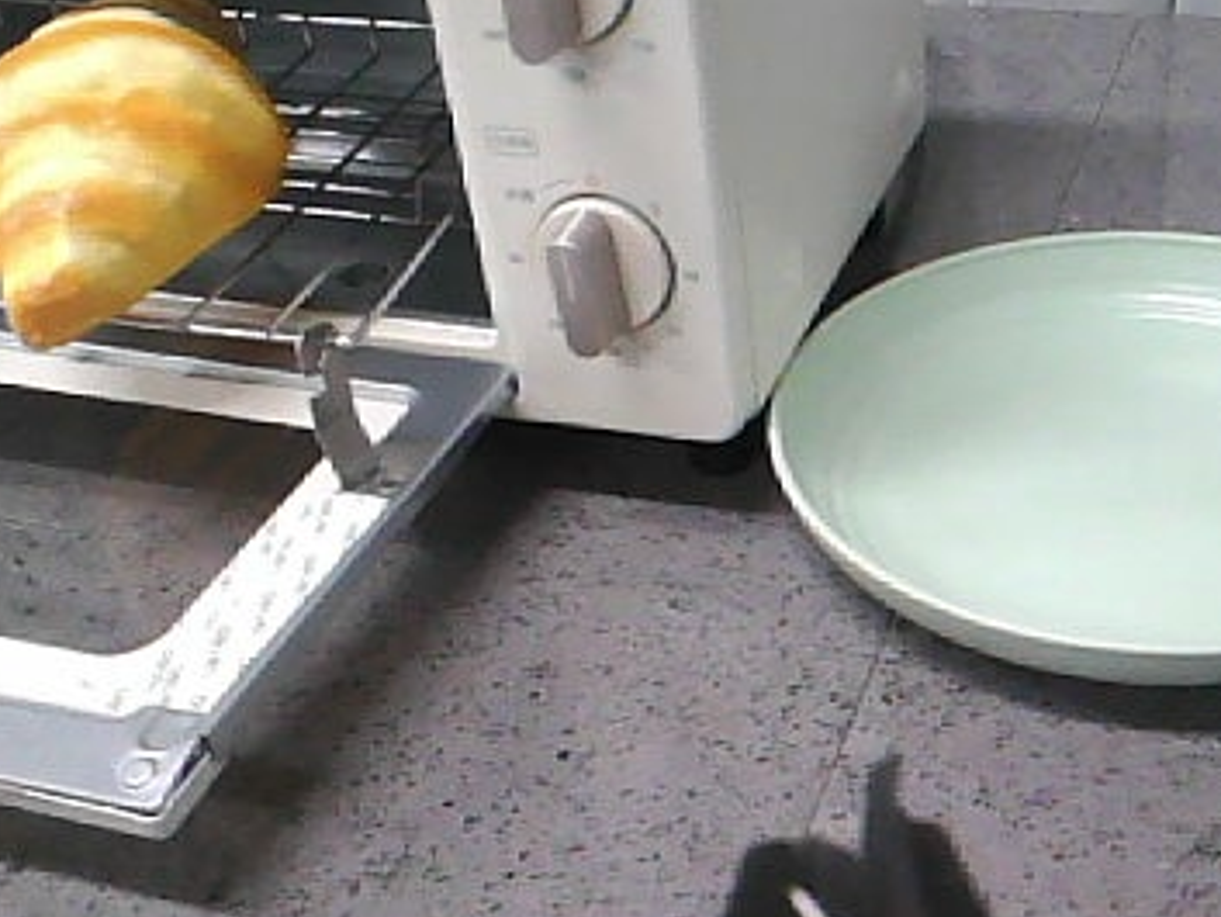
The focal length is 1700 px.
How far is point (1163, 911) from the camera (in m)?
0.347
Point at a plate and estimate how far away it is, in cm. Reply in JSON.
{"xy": [1112, 455], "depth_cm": 47.0}
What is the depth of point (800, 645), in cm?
41.9
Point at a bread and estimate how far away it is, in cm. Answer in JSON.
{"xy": [119, 140], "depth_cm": 41.2}
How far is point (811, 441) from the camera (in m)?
0.454
